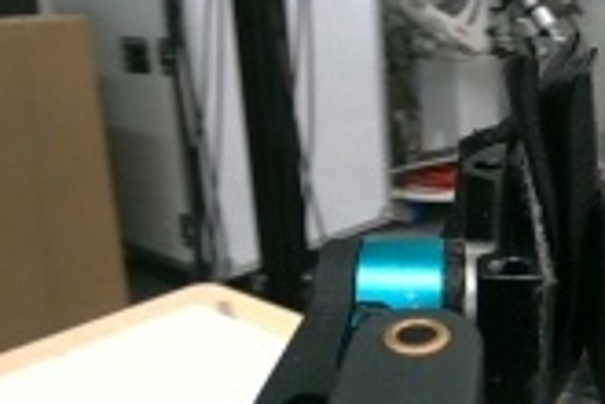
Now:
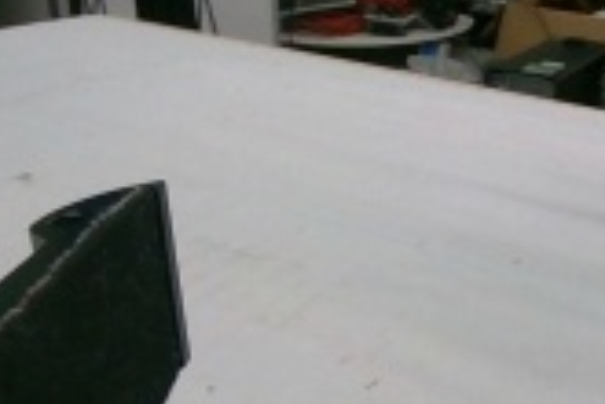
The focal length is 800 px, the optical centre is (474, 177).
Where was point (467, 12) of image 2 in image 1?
hidden
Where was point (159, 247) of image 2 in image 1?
on the gripper
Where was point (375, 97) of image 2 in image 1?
out of view
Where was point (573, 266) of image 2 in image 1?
out of view
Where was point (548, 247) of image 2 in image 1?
out of view
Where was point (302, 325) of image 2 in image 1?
out of view
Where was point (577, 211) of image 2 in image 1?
out of view
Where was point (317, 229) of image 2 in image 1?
out of view
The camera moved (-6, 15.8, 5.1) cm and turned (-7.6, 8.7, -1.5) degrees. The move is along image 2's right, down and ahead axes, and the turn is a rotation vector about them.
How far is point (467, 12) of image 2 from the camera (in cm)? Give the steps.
Match in image 1: hidden, so can't triangulate
Depth by eye ≈ 339.0 cm
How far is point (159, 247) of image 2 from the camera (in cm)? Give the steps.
Match in image 1: it moves with the camera, so can't triangulate
Depth by eye ≈ 8.8 cm
